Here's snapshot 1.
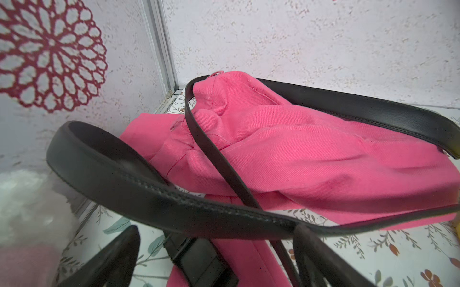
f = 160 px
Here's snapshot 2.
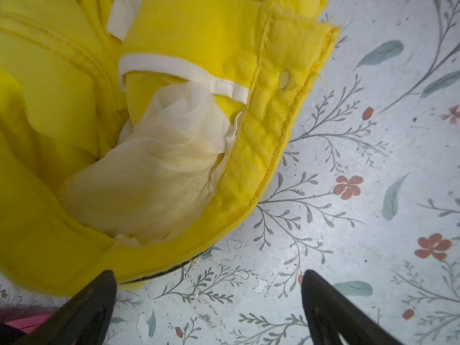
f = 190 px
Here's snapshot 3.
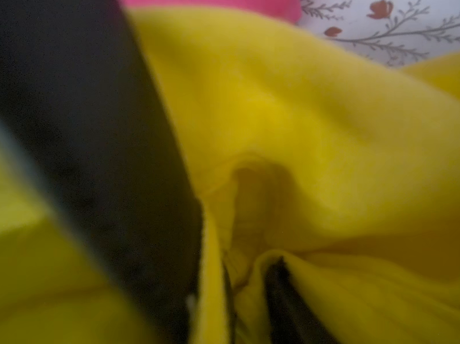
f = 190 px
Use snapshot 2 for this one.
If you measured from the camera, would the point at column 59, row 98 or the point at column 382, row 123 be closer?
The point at column 59, row 98
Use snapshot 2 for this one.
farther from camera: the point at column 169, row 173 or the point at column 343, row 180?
The point at column 343, row 180
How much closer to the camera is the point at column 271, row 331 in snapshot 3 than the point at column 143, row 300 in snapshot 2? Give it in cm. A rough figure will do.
13 centimetres
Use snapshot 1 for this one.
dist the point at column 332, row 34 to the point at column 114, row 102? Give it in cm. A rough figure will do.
Roughly 46 centimetres
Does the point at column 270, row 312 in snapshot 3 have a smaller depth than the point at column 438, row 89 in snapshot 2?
Yes
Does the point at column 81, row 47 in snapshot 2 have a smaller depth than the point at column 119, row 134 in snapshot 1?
Yes
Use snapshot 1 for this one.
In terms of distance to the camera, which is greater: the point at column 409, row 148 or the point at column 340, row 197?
The point at column 409, row 148
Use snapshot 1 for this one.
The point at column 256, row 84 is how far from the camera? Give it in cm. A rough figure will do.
Roughly 27 centimetres
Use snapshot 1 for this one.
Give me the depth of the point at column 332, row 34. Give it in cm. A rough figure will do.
Roughly 33 centimetres
